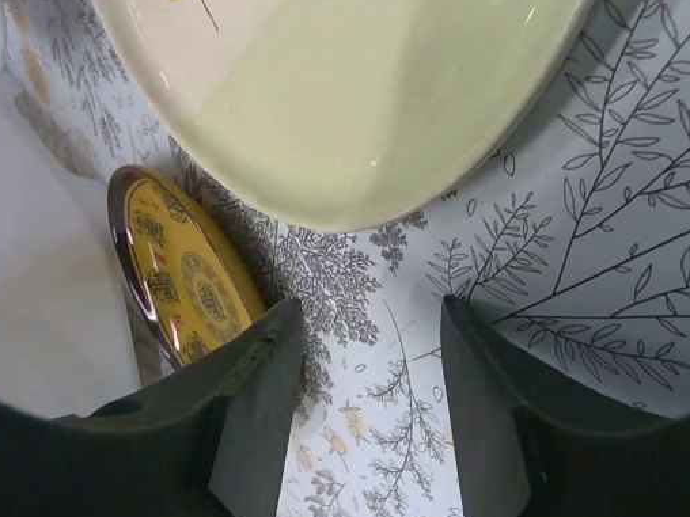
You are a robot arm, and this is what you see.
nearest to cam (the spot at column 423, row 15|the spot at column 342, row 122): The spot at column 423, row 15
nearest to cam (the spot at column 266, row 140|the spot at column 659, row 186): The spot at column 659, row 186
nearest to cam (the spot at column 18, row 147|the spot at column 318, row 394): The spot at column 318, row 394
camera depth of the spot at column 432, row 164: 11.8 centimeters
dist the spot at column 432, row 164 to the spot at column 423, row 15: 3.1 centimeters
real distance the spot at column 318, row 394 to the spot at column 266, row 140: 12.1 centimeters
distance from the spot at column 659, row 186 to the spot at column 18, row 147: 36.5 centimeters
